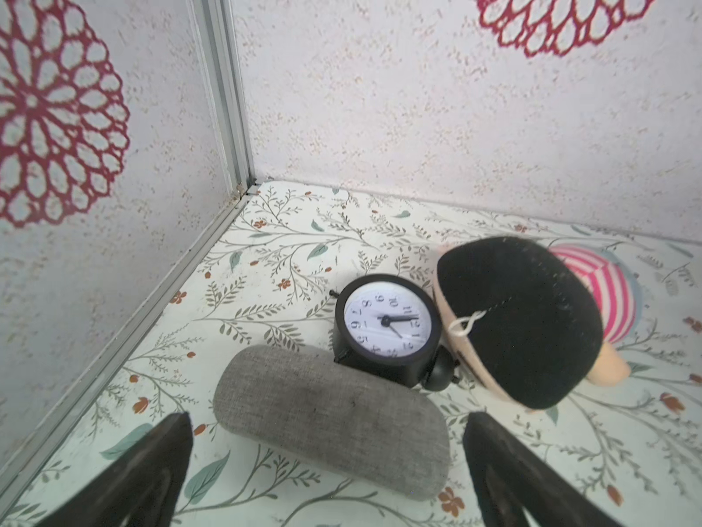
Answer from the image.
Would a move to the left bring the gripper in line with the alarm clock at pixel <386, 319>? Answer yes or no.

No.

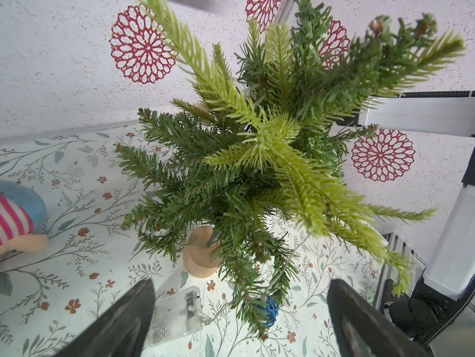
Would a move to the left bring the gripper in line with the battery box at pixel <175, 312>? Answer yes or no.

Yes.

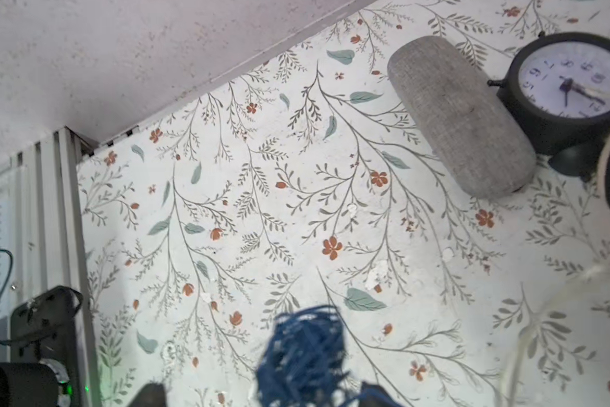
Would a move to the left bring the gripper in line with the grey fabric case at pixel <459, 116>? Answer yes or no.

No.

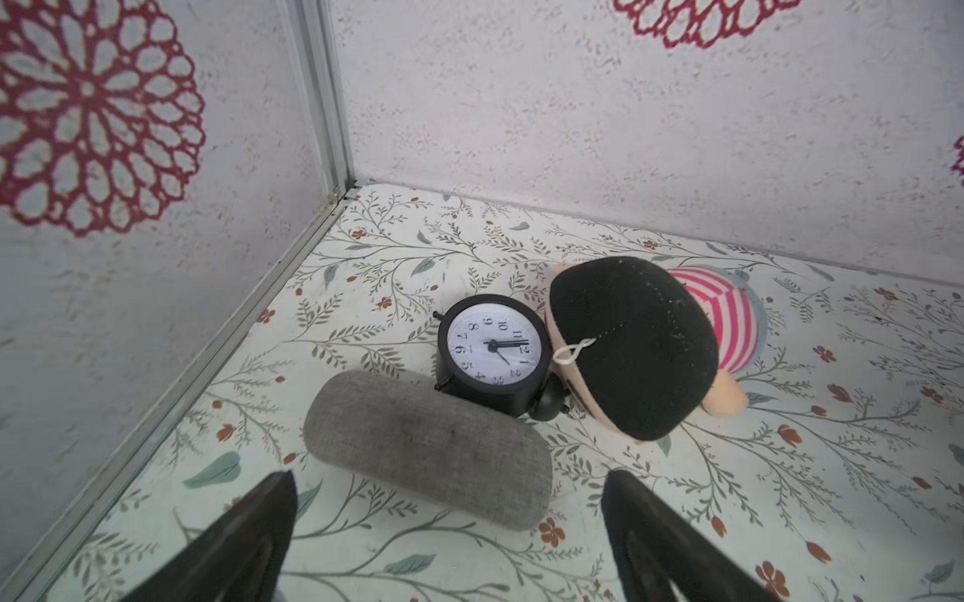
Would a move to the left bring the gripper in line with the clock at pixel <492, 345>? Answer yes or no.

No.

